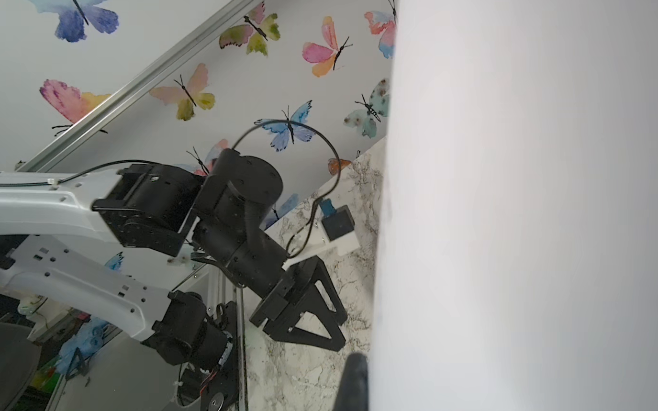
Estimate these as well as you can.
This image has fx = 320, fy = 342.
What distance separates the point at (254, 34) from the camera in millimeters? Roughly is fine. Leave out the unit. 675
Which would the camera see as farther away: the point at (113, 198) or the point at (58, 325)? point at (58, 325)
How far is the point at (73, 42) from the point at (254, 34) in millimeters? Roughly is fine. Leave out the unit. 317
the depth at the point at (73, 42) in millimeters? Roughly is fine. Leave out the unit. 619
How far off is the point at (298, 293) from the point at (58, 325) in millimeters? Roughly is fine. Leave out the unit. 1229
Which is nearer to us in this shot, the point at (362, 322) or the point at (241, 175)? point at (241, 175)
